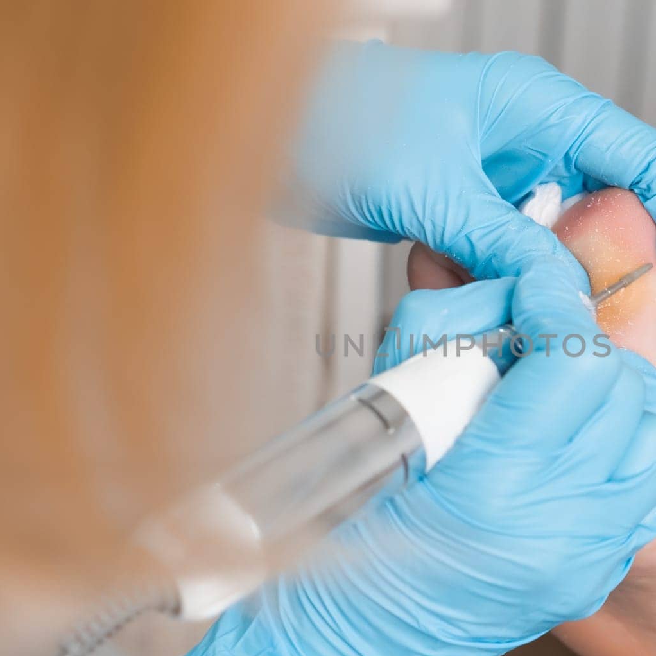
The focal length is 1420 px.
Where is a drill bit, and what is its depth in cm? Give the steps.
Position in the image: (620, 284)
Endpoints: (590, 302), (652, 264)
Span in pixels = sqrt((652 - 590)^2 + (302 - 264)^2) = 73 px
True span ≈ 2.3 cm
Depth = focal length * true span / span in pixels = 1420 * 2.3 / 73 = 44.7 cm
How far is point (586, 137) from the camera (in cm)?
47.7
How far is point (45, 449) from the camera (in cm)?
25.4
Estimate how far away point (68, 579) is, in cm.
25.6
